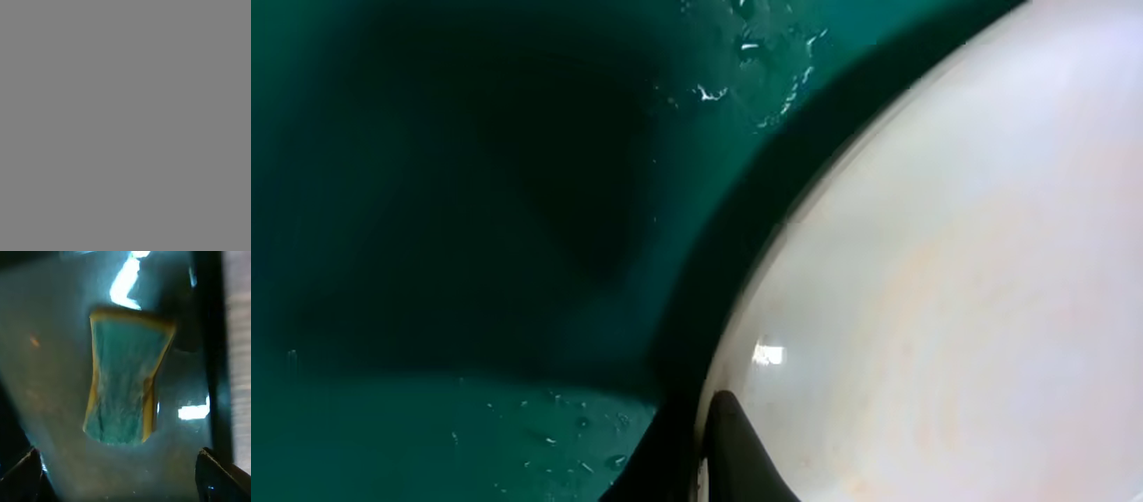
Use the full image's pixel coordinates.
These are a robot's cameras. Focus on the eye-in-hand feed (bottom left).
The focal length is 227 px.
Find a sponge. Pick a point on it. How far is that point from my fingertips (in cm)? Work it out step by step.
Where the fingertips would meet: pixel (116, 458), depth ≈ 9.5 cm
Sponge: pixel (123, 376), depth ≈ 15.3 cm
Forward = object depth - fingertip depth = 15.3 - 9.5 = 5.8 cm
Right of the fingertips ≈ 0.4 cm
Down from the fingertips ≈ -3.4 cm
Straight-line distance = sqrt(forward^2 + right^2 + down^2) = sqrt(5.8^2 + 0.4^2 + (-3.4)^2) = 6.7 cm
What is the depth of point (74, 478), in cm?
24.5
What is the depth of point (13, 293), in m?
0.167
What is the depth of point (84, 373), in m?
0.188
